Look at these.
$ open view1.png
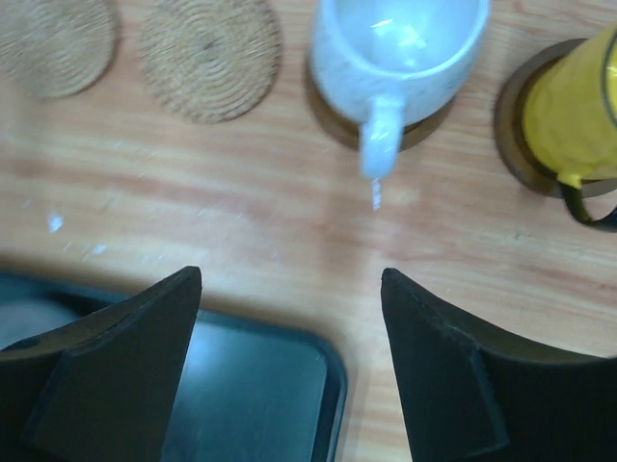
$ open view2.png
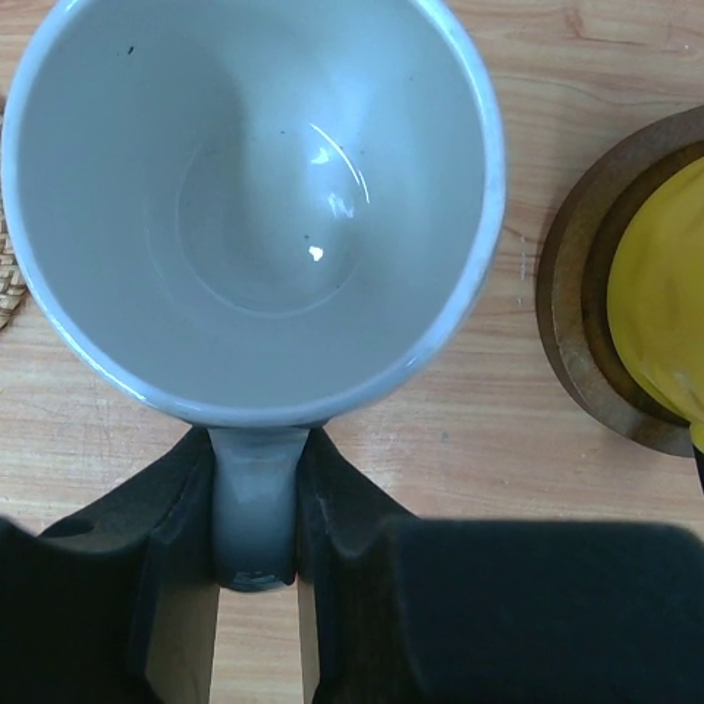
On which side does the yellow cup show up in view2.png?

Right

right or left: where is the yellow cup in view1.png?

Right

